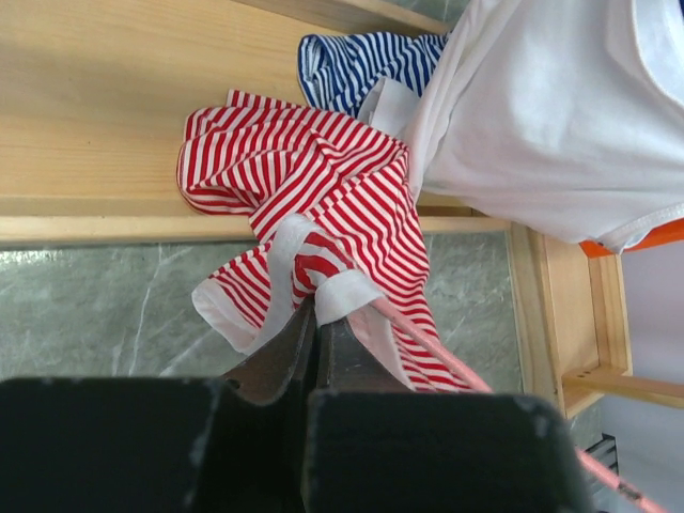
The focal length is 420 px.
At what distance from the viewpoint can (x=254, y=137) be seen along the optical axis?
1.116ft

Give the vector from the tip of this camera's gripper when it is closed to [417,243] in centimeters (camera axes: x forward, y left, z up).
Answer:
(21.9, -7.3, 3.2)

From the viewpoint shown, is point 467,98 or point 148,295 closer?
point 467,98

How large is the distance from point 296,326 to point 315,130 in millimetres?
260

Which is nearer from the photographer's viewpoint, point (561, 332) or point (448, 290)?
point (448, 290)

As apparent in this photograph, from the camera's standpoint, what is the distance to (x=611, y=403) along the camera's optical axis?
755 millimetres

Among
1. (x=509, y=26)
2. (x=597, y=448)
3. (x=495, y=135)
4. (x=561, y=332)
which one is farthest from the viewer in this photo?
(x=597, y=448)

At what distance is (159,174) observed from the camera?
1.121ft

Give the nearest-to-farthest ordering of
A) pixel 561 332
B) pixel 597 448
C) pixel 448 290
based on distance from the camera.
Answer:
pixel 448 290
pixel 561 332
pixel 597 448

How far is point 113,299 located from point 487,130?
0.309 meters

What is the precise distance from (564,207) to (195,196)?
0.906 ft

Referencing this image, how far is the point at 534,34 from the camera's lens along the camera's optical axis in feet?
0.812

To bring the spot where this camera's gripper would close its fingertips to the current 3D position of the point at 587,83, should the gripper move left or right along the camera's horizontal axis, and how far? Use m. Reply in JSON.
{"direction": "right", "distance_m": 0.153}

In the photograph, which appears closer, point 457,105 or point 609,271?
point 457,105

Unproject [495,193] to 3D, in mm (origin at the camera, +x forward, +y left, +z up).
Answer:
(333, -124, 52)

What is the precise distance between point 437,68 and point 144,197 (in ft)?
0.807

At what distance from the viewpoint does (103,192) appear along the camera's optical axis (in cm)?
31.8

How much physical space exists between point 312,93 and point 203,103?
10.9cm

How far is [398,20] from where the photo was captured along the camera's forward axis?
43.4 centimetres

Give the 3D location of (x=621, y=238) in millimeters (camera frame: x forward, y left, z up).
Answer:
(263, -178, 13)

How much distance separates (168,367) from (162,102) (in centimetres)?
22.0

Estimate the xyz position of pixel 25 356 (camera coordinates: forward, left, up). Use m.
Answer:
(0.292, 0.223, -0.069)

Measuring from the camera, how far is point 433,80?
1.001ft

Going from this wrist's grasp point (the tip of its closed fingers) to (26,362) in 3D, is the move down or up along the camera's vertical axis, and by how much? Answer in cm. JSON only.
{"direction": "down", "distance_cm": 5.6}

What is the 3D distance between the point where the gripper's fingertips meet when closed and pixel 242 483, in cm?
10.3

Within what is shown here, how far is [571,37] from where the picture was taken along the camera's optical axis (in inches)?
9.39

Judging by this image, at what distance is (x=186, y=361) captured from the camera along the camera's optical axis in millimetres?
353
